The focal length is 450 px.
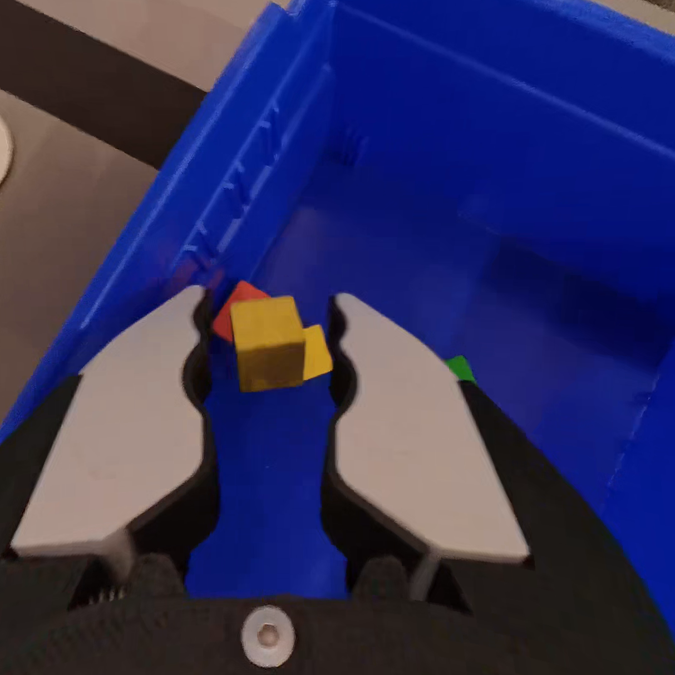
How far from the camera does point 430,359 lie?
0.340 feet

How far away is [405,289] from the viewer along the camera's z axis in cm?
21.7

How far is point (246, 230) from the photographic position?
0.171 meters

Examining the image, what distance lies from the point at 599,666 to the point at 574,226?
176 mm

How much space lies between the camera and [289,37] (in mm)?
129

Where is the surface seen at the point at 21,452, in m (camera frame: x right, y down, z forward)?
(-0.054, 0.019, 0.069)

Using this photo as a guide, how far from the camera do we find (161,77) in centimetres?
21.5

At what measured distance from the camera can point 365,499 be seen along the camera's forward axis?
0.236 feet

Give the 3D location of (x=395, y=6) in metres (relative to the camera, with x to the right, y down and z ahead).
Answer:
(0.016, -0.103, 0.140)

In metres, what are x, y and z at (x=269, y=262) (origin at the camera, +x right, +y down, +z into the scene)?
(-0.035, -0.037, 0.210)

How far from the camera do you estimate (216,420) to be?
0.201m

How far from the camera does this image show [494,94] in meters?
0.157

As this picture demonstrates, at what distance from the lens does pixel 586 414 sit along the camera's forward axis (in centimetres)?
22.2
